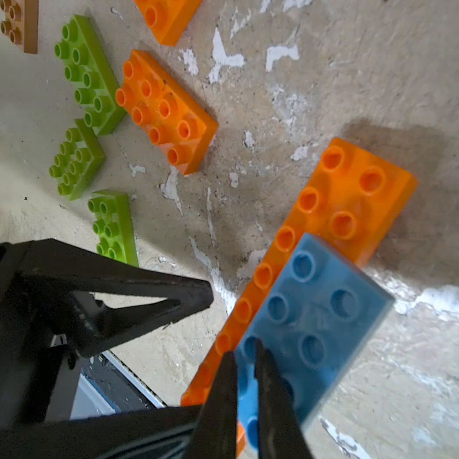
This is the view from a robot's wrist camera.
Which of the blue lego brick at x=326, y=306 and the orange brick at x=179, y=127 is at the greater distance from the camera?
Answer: The orange brick.
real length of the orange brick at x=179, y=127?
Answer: Best guess, 2.5 in.
